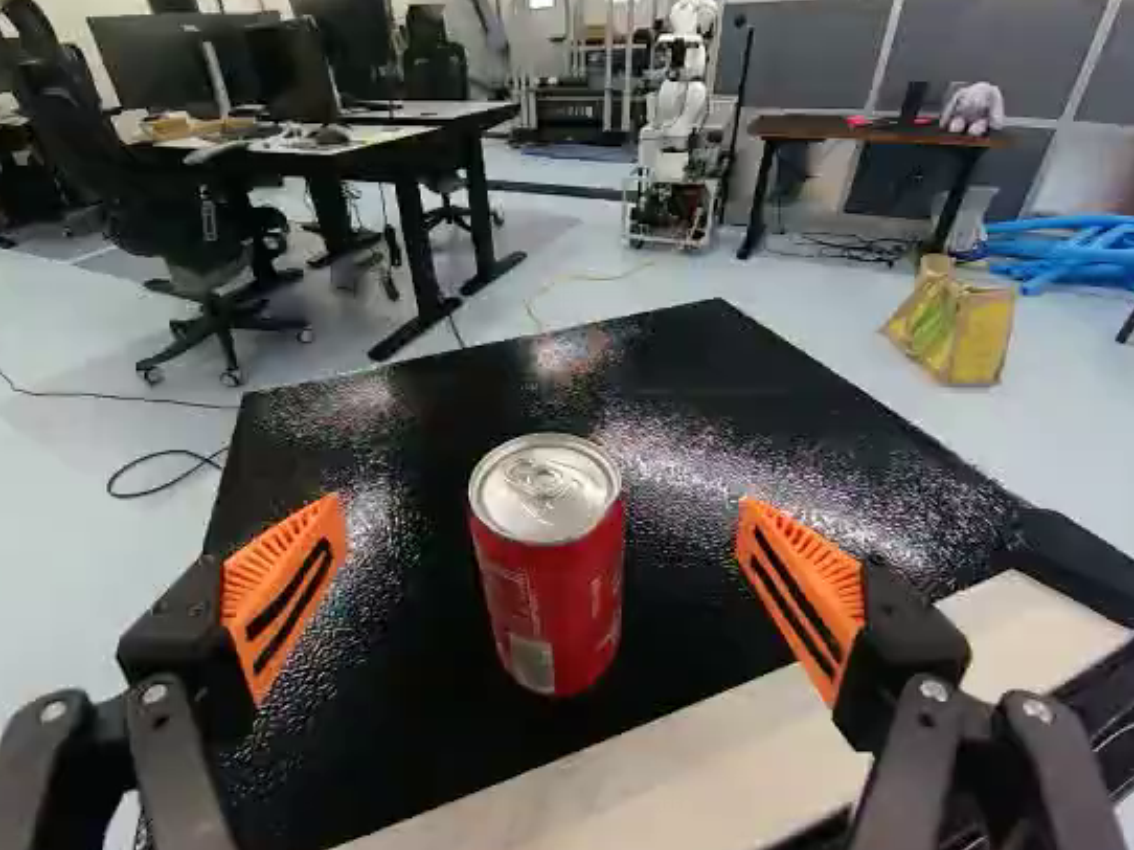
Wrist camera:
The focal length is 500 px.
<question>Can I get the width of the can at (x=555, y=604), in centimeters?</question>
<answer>About 5.3 centimeters</answer>
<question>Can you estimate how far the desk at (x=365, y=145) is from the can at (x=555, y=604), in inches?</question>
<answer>About 72.4 inches</answer>
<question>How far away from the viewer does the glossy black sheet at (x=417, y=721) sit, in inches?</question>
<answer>About 8.3 inches</answer>
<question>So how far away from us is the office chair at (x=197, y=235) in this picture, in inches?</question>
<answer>About 64.3 inches</answer>
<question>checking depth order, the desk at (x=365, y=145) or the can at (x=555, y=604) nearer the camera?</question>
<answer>The can</answer>
